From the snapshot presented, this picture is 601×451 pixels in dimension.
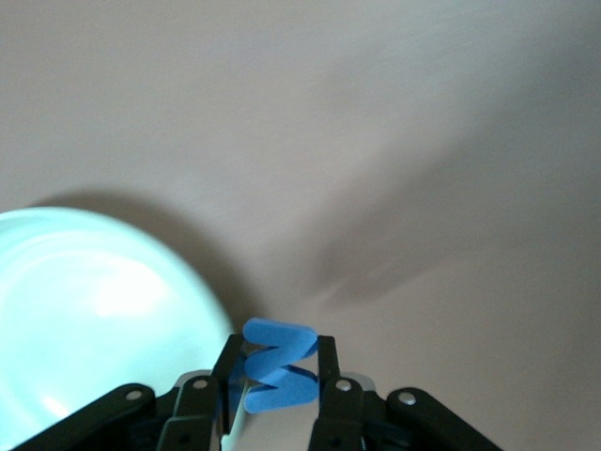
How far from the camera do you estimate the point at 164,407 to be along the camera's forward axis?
0.111 m

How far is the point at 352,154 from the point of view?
19.8cm

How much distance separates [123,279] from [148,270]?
0.019m

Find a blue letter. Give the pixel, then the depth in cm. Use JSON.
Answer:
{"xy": [281, 387], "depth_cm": 14.5}

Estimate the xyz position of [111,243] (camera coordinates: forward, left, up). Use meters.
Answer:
(0.208, 0.110, -0.008)

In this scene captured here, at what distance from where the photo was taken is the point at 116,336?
0.226 meters

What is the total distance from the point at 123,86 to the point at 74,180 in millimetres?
62

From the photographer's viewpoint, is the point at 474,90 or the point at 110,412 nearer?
the point at 110,412

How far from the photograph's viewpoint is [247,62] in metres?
0.192

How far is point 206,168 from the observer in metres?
0.205

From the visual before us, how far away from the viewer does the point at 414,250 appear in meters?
0.207

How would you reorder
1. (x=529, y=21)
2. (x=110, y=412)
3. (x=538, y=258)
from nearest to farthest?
(x=110, y=412)
(x=529, y=21)
(x=538, y=258)

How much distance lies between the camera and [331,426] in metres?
0.090

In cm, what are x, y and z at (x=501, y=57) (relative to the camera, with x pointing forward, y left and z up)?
(18.3, -10.1, 8.7)

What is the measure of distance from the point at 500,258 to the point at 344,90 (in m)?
0.128

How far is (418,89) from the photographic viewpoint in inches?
7.45

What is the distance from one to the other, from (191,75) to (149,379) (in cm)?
18.5

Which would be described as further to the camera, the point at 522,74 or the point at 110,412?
the point at 522,74
